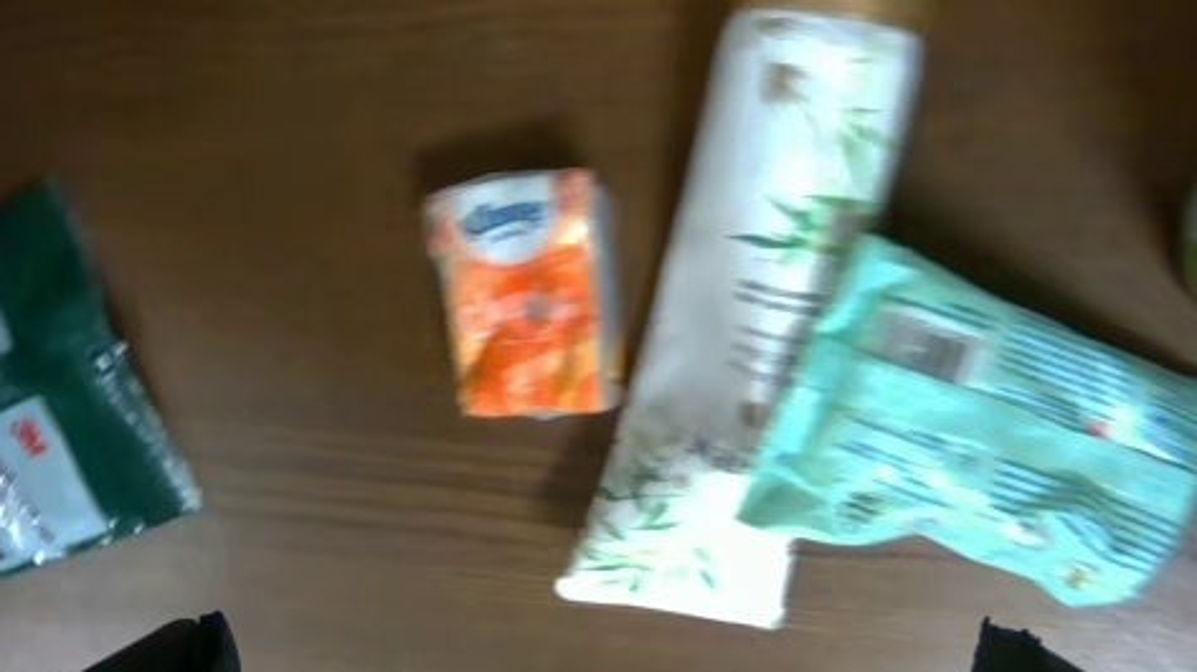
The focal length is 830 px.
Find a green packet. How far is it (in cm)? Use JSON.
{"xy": [975, 429], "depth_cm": 20.5}
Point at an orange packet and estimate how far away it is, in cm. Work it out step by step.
Position in the image: (518, 224)
Edge pixels: (513, 172), (536, 415)
Apparent size = sqrt((536 - 513)^2 + (415 - 172)^2) = 244 px
True size ≈ 7.5 cm
Depth = focal length * true size / apparent size = 830 * 7.5 / 244 = 25.5 cm
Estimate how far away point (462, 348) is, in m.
0.265
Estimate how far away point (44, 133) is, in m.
0.313
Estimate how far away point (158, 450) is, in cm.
32.4
